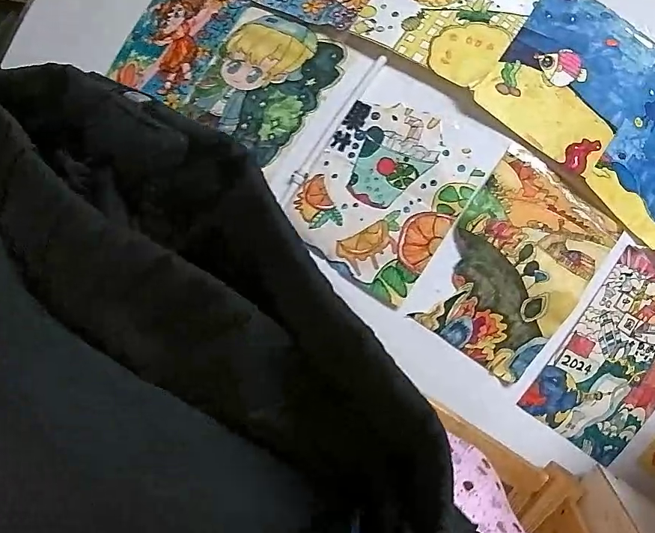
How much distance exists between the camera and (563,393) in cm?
73.9

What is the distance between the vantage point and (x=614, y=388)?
71.4cm

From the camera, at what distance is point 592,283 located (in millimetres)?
713

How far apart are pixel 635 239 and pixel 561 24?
16.29 inches

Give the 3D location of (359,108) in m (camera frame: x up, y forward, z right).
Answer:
(0.279, 0.780, 0.049)

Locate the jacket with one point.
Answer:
[102, 347]

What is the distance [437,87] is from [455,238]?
0.269 meters

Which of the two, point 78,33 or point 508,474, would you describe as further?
point 78,33

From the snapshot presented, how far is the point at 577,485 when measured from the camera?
670 millimetres

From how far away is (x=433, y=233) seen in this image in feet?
2.531

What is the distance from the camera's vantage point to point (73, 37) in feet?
2.983

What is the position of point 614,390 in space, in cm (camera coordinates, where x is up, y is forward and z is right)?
(-20.8, 71.5, 52.7)

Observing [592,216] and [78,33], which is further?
[78,33]

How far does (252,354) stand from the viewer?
0.372ft

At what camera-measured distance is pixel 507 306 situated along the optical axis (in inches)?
29.58

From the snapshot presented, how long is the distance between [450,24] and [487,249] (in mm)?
409

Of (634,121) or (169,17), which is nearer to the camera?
(634,121)

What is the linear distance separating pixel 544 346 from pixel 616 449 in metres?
0.271
